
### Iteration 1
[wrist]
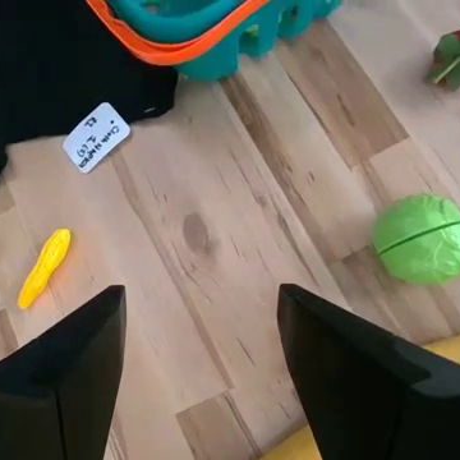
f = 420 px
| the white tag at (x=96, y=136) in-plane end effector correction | left: 6.6 centimeters; up: 1.2 centimeters |

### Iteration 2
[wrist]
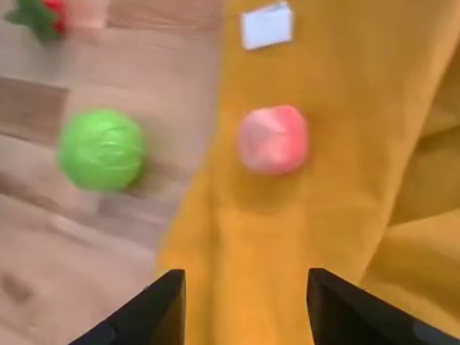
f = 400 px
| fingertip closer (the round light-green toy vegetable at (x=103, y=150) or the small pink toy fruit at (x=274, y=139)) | the small pink toy fruit |
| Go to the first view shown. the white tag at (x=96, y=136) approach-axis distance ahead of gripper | 22.5 centimeters |
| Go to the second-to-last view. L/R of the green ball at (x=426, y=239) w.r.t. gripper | right |
